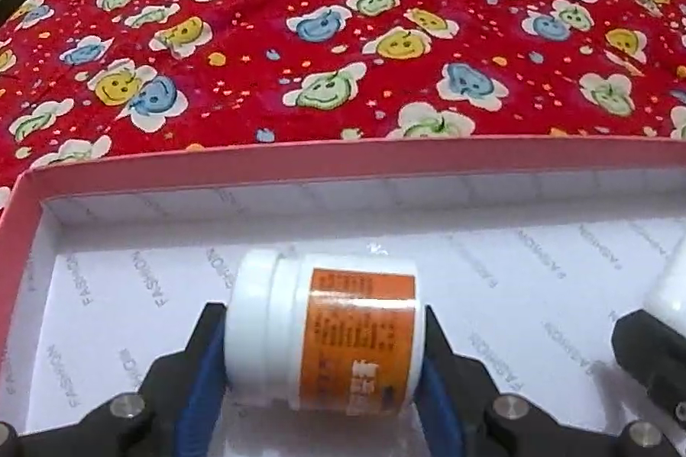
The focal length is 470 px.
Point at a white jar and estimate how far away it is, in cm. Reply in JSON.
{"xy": [319, 331], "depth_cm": 9.3}
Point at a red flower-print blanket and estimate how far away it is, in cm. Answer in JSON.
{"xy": [379, 35], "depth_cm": 24.5}
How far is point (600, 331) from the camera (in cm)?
12.9
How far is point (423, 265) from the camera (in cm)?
14.7
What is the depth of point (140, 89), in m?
0.227
